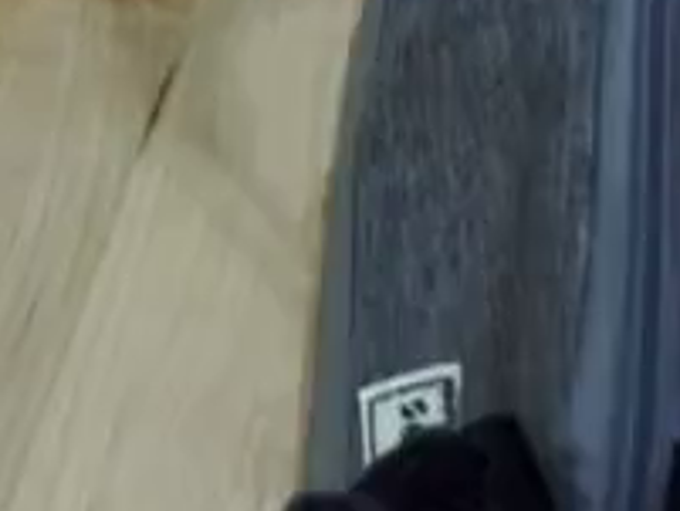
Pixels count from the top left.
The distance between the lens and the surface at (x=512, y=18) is 221 mm.
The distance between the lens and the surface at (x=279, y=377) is 275 mm.
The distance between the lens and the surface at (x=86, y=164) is 307 mm.
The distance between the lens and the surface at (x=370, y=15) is 309 mm.
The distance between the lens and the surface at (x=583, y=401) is 182 mm.
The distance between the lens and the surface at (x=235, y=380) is 274 mm.
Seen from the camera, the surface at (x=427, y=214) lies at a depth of 221 mm.
